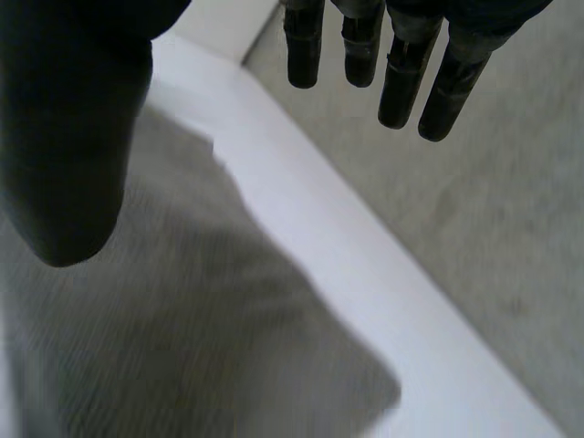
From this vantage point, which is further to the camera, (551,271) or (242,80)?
(242,80)

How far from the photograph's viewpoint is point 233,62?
0.867m

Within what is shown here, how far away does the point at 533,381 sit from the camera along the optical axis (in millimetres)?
513

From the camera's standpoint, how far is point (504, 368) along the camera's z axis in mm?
529

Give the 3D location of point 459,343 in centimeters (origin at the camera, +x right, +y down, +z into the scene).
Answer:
(23.5, 17.6, 49.2)

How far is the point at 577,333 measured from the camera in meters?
0.484

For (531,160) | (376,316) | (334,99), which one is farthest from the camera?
(334,99)

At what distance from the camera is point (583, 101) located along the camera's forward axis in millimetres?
487

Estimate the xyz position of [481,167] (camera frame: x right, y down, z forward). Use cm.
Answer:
(30.3, -7.6, 56.2)

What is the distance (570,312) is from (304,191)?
0.405 m

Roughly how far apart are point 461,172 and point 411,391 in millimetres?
378

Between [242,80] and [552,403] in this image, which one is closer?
[552,403]

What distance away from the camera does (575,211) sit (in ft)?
1.602

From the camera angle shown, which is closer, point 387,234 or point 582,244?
point 582,244

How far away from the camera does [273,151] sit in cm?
57.9

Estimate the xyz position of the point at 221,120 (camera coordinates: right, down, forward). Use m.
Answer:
(-0.101, -0.143, 0.541)

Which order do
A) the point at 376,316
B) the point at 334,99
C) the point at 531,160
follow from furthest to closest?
the point at 334,99 → the point at 531,160 → the point at 376,316

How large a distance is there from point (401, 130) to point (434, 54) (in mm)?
134

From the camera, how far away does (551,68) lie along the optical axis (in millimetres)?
509

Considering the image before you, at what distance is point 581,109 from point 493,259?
23.8cm

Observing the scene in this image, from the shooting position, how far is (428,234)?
2.006 ft

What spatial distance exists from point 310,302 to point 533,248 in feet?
1.257

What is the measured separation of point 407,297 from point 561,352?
0.231m
